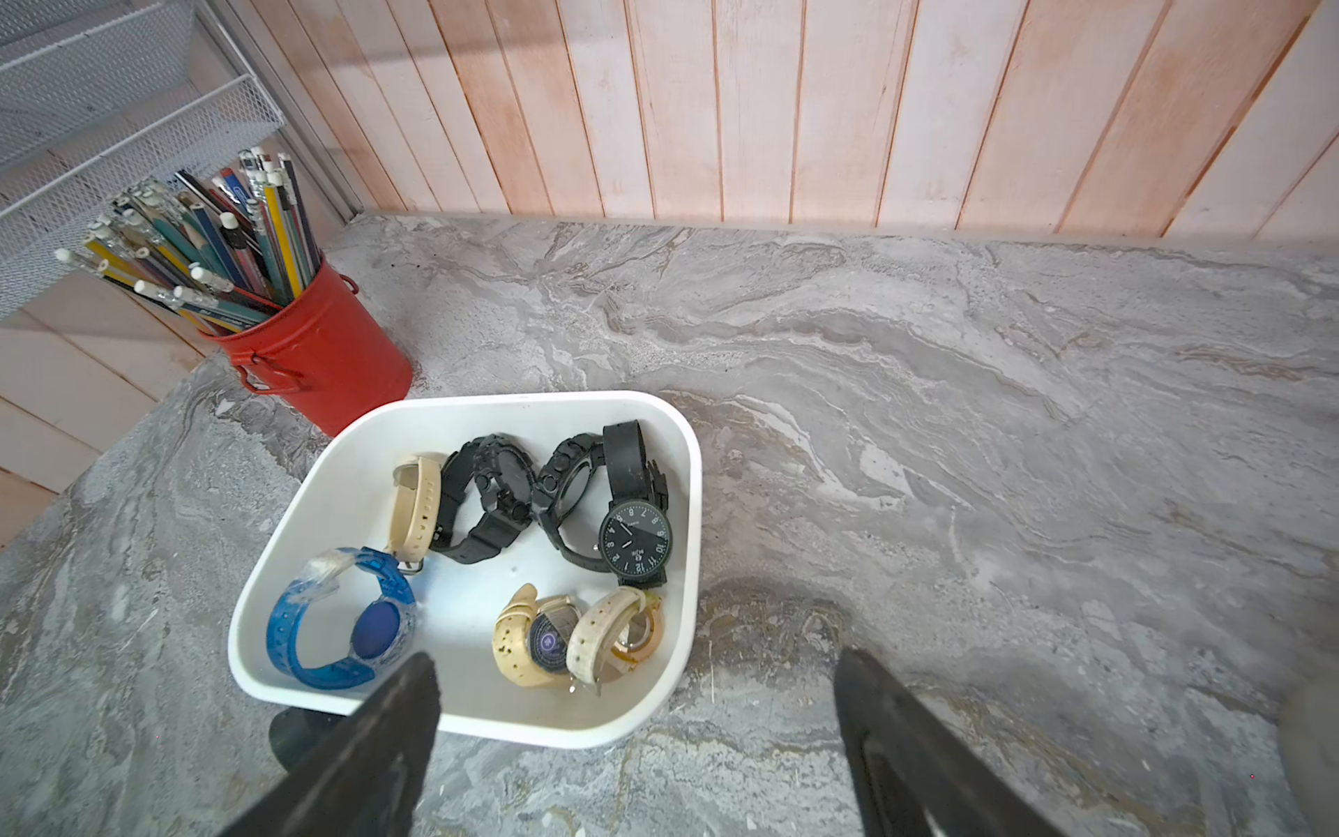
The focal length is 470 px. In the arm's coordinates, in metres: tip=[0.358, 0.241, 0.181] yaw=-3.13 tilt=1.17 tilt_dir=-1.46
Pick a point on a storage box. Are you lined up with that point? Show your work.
Storage box: pixel (337, 513)
Spot straight below the gripper: (725, 769)
Error right in the picture ≈ -0.230 m
Error up in the picture ≈ 0.122 m
Picture right, in the arm's axes = (cos(yaw), sin(yaw)) = (cos(-3.13), sin(-3.13)) = (-1.000, -0.012)
Picture up, in the arm's axes = (-sin(yaw), cos(yaw)) = (0.012, -1.000)
Move = error right * picture right + error up * picture up = -0.230 * (-1.000, -0.012) + 0.122 * (0.012, -1.000) = (0.231, -0.119) m
Target = tip + move = (0.358, 0.241) + (0.231, -0.119) = (0.589, 0.122) m
Length of the move = sqrt(0.231^2 + (-0.119)^2) = 0.260 m
Lined up (within 0.02 m)? 0.260 >= 0.02, so no
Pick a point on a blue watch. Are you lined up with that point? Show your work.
Blue watch: pixel (383, 629)
Spot straight below the gripper: (725, 769)
Error right in the picture ≈ -0.192 m
Error up in the picture ≈ 0.062 m
Picture right, in the arm's axes = (cos(yaw), sin(yaw)) = (cos(-3.13), sin(-3.13)) = (-1.000, -0.012)
Picture up, in the arm's axes = (-sin(yaw), cos(yaw)) = (0.012, -1.000)
Move = error right * picture right + error up * picture up = -0.192 * (-1.000, -0.012) + 0.062 * (0.012, -1.000) = (0.193, -0.060) m
Target = tip + move = (0.358, 0.241) + (0.193, -0.060) = (0.551, 0.181) m
Length of the move = sqrt(0.193^2 + (-0.060)^2) = 0.202 m
Lined up (within 0.02 m)? 0.202 >= 0.02, so no
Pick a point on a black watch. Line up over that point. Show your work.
Black watch: pixel (490, 460)
Spot straight below the gripper: (725, 769)
Error right in the picture ≈ -0.122 m
Error up in the picture ≈ 0.139 m
Picture right, in the arm's axes = (cos(yaw), sin(yaw)) = (cos(-3.13), sin(-3.13)) = (-1.000, -0.012)
Picture up, in the arm's axes = (-sin(yaw), cos(yaw)) = (0.012, -1.000)
Move = error right * picture right + error up * picture up = -0.122 * (-1.000, -0.012) + 0.139 * (0.012, -1.000) = (0.124, -0.138) m
Target = tip + move = (0.358, 0.241) + (0.124, -0.138) = (0.482, 0.103) m
Length of the move = sqrt(0.124^2 + (-0.138)^2) = 0.186 m
Lined up before moving (within 0.02 m)? 0.186 >= 0.02, so no
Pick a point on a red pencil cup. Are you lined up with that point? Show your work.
Red pencil cup: pixel (323, 358)
Spot straight below the gripper: (725, 769)
Error right in the picture ≈ -0.268 m
Error up in the picture ≈ 0.229 m
Picture right, in the arm's axes = (cos(yaw), sin(yaw)) = (cos(-3.13), sin(-3.13)) = (-1.000, -0.012)
Picture up, in the arm's axes = (-sin(yaw), cos(yaw)) = (0.012, -1.000)
Move = error right * picture right + error up * picture up = -0.268 * (-1.000, -0.012) + 0.229 * (0.012, -1.000) = (0.271, -0.226) m
Target = tip + move = (0.358, 0.241) + (0.271, -0.226) = (0.629, 0.015) m
Length of the move = sqrt(0.271^2 + (-0.226)^2) = 0.353 m
Lined up (within 0.02 m)? 0.353 >= 0.02, so no
